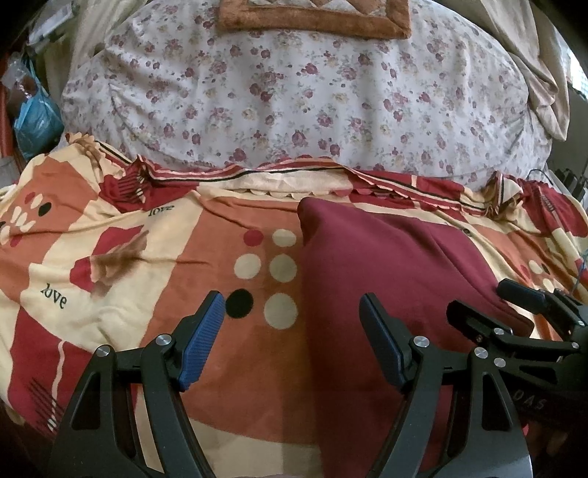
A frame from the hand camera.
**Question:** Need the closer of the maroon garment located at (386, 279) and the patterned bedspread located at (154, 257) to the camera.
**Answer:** the maroon garment

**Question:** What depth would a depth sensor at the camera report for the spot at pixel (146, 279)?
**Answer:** 0.212m

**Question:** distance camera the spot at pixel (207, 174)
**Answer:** 0.385m

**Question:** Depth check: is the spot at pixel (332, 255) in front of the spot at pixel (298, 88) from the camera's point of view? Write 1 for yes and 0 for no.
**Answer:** 1

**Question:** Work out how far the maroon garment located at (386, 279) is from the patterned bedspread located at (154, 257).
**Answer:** 0.244m

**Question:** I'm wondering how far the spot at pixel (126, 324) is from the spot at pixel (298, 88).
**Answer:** 0.433m

